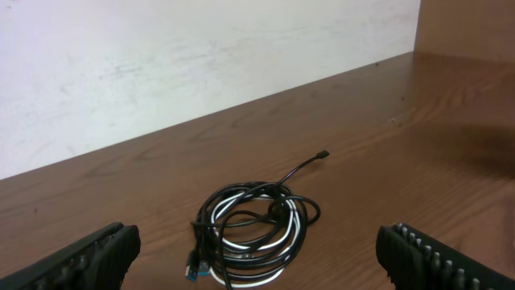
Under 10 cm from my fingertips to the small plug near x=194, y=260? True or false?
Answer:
false
